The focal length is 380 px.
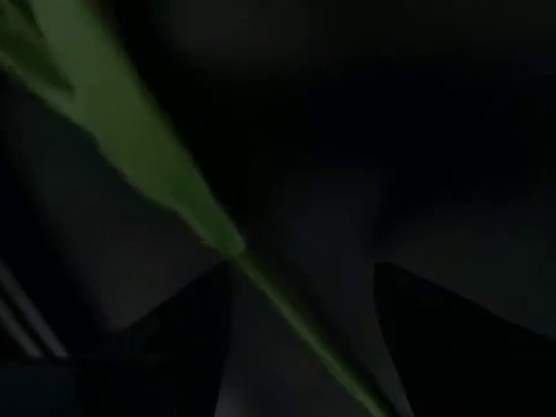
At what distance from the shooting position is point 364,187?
0.111 meters

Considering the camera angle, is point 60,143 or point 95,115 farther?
point 60,143

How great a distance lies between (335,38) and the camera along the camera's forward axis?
9.1 cm

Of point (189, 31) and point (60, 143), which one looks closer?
point (189, 31)

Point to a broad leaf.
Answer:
(116, 116)

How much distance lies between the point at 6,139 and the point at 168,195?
0.060 meters

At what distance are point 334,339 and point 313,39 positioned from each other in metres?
0.110

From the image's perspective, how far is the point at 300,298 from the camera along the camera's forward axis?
13.8cm

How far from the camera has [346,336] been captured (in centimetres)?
14.6

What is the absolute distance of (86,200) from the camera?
0.415 feet

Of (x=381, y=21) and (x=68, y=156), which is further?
(x=68, y=156)

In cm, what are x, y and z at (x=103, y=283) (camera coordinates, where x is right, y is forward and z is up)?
(-6.9, 14.7, -3.0)

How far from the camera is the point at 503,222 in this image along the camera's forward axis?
113 mm

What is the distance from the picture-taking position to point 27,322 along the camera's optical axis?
0.510 ft

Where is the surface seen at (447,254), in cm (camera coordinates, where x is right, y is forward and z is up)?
(5.4, 12.1, -1.5)

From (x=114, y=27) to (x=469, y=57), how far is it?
0.275ft

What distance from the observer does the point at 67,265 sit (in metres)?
0.143

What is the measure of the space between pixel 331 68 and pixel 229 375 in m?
0.139
